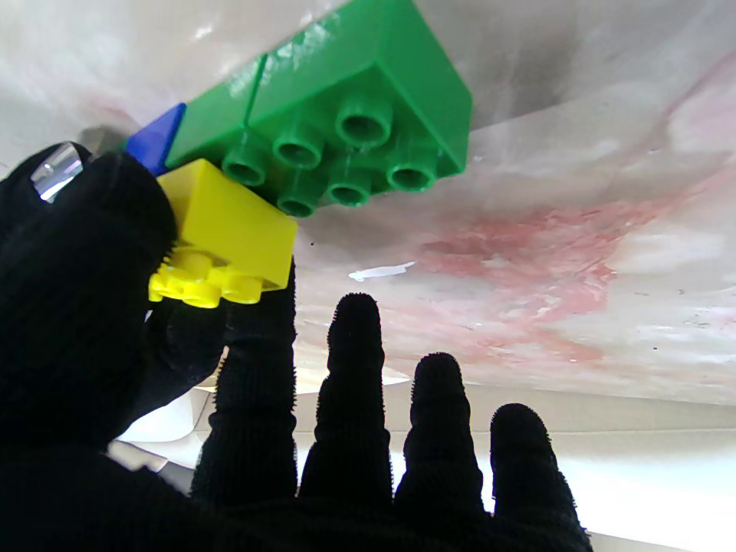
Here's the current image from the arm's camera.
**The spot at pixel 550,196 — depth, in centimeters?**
Approx. 12.6 cm.

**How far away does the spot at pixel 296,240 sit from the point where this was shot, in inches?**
Approx. 7.0 in.

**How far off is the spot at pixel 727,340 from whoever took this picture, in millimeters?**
Approx. 227 mm.

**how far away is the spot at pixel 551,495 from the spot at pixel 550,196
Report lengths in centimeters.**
Approx. 8.5 cm.

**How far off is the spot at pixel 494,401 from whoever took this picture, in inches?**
Approx. 19.0 in.

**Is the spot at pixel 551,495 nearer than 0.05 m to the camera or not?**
No.

